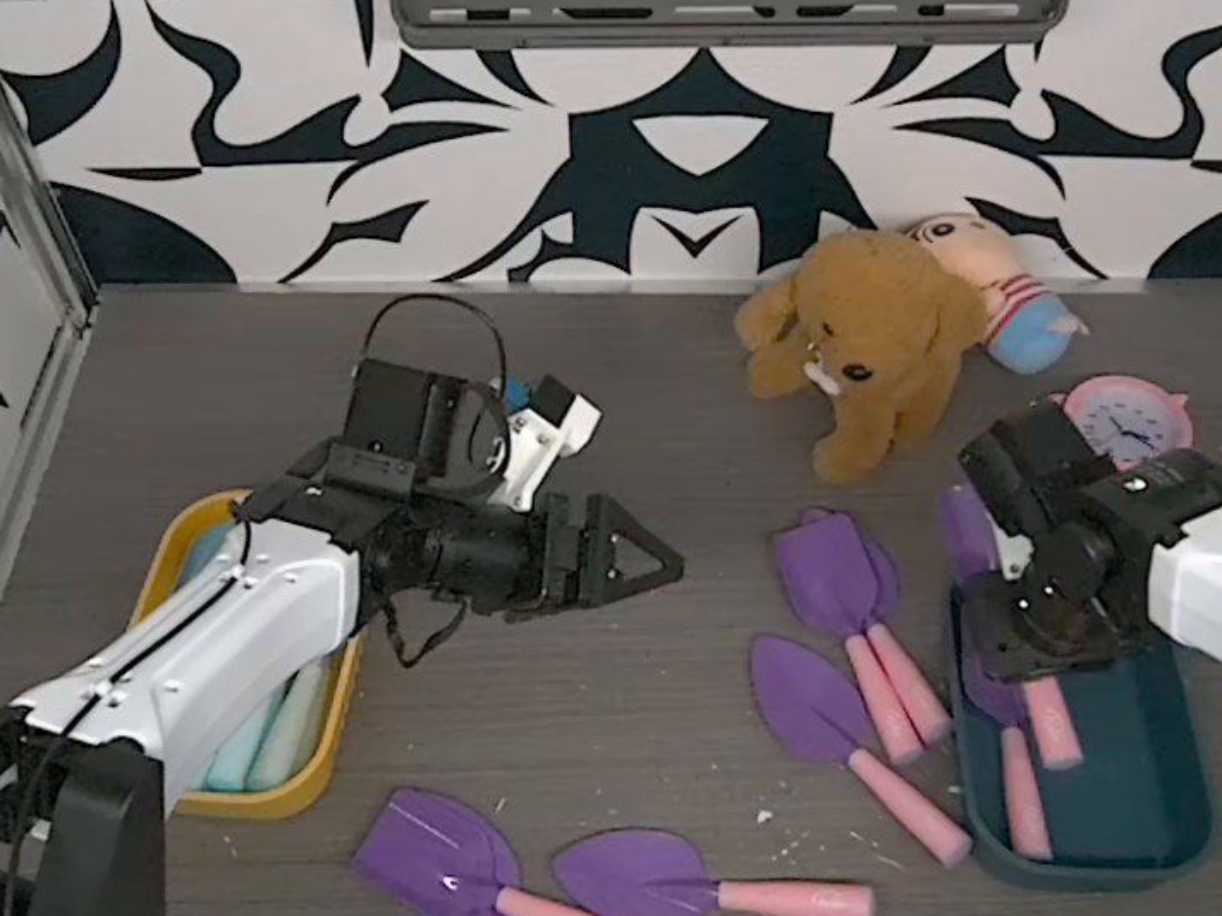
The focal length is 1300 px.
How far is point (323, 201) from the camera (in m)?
1.193
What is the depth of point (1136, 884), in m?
0.880
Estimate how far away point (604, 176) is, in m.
1.178
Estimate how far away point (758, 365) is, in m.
1.147
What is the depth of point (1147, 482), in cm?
63.4
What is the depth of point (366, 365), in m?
0.717
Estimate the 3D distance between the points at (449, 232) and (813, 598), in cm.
49.5
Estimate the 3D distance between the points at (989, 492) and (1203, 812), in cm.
30.6
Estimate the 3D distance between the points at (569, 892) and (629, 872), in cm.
4.4
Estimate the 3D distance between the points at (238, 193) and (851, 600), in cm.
65.8
